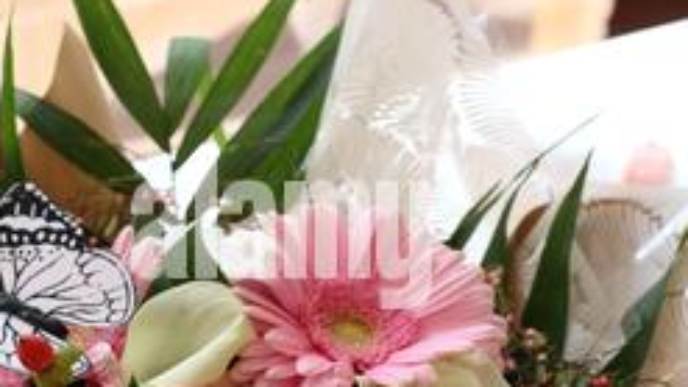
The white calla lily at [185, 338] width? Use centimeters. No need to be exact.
4 centimeters
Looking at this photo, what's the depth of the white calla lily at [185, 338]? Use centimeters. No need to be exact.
93 centimeters
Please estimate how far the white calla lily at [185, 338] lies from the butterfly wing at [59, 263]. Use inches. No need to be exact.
2 inches
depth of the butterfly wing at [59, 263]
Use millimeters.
947 millimeters
